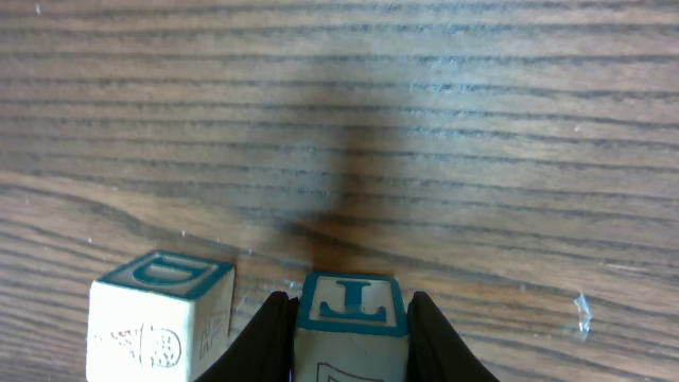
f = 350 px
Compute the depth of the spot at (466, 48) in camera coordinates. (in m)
Around 0.105 meters.
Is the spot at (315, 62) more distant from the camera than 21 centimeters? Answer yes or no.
No.
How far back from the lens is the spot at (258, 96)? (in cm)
Maybe 11.1 centimeters.
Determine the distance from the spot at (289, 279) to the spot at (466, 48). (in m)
About 0.094 meters, straight-line.
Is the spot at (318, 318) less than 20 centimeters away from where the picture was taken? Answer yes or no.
Yes.
